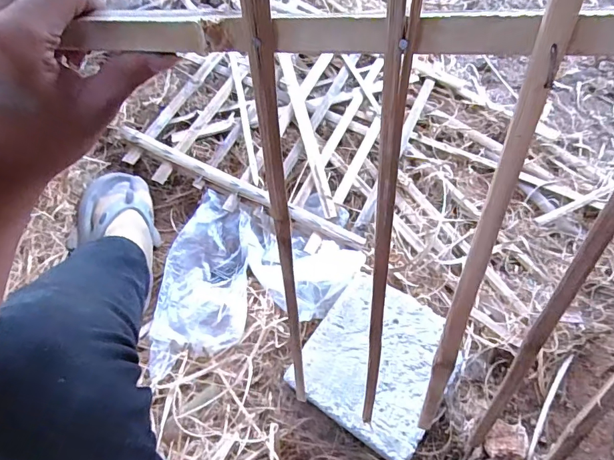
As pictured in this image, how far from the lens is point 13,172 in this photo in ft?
0.77

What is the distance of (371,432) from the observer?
0.57 meters

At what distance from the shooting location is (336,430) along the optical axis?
63.6cm

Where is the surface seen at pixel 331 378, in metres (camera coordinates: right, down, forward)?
(0.034, 0.210, 0.600)

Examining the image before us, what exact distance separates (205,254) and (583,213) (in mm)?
696

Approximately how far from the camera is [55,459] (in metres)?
0.25

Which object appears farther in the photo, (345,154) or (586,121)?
(586,121)

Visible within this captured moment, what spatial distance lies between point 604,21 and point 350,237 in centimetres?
59.2

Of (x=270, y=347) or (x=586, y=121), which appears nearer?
(x=270, y=347)

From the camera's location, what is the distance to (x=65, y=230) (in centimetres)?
72.6

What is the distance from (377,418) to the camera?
57.6 cm

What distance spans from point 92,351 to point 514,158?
11.28 inches

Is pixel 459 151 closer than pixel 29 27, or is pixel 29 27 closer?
pixel 29 27

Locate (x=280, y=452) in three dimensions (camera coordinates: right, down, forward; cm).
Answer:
(-3.8, 32.0, 61.1)

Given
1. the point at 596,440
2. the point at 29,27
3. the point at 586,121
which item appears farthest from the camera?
the point at 586,121

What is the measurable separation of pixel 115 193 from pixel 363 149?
46.4 cm

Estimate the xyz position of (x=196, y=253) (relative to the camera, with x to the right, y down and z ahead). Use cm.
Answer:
(-19.8, 4.2, 76.4)

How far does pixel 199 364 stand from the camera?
25.66 inches

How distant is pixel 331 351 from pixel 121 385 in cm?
36.2

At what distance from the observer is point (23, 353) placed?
0.858ft

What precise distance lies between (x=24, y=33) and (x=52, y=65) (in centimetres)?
1.9

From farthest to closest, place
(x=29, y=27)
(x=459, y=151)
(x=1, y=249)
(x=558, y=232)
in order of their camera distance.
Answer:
(x=459, y=151)
(x=558, y=232)
(x=1, y=249)
(x=29, y=27)

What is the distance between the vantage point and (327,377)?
0.60 m
